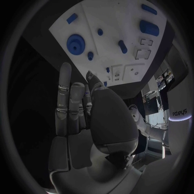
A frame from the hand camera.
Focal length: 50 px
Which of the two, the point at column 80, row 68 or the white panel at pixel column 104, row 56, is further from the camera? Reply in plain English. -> The more distant is the point at column 80, row 68.
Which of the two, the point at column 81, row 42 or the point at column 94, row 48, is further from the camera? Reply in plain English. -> The more distant is the point at column 94, row 48.
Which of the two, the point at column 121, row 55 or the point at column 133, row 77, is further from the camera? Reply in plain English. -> The more distant is the point at column 133, row 77.
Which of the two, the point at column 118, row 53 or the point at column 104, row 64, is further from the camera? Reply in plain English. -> The more distant is the point at column 104, row 64.
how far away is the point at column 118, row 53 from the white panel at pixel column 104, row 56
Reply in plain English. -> Around 5.3 cm.
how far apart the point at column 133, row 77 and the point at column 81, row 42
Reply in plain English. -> Close to 32.1 cm.
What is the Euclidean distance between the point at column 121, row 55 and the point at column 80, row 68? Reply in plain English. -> About 18.7 cm.
